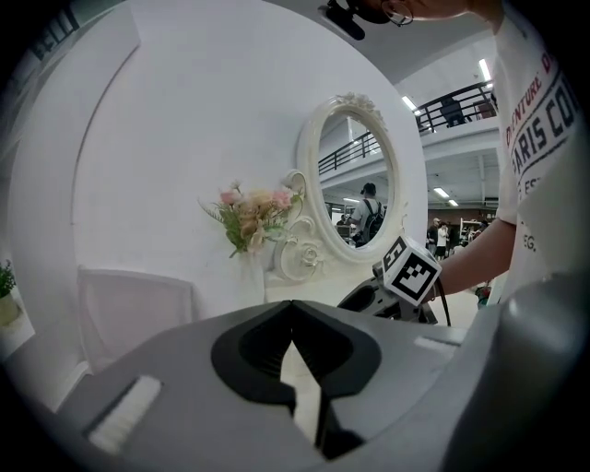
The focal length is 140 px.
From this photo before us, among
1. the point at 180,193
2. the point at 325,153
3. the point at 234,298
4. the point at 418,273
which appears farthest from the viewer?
the point at 325,153

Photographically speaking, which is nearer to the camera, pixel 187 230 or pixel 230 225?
pixel 230 225

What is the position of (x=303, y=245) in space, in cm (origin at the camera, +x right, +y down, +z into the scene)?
(3.0, 3.2, 39.0)

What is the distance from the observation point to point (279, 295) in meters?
0.354

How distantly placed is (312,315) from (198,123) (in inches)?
19.28

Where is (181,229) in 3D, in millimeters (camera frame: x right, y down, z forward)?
(-281, -13, 296)

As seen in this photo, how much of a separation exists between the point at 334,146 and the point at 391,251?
1.360 ft

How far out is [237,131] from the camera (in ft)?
1.050

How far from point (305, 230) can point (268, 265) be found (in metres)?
0.143

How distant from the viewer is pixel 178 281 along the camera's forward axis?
29.1 centimetres

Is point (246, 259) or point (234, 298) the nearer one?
point (246, 259)

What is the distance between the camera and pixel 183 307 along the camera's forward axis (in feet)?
0.897

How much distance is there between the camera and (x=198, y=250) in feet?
1.039

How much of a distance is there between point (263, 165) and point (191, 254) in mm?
306

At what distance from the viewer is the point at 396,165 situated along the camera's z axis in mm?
535

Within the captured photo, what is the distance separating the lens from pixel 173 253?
0.963ft

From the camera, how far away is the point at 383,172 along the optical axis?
22.41 inches
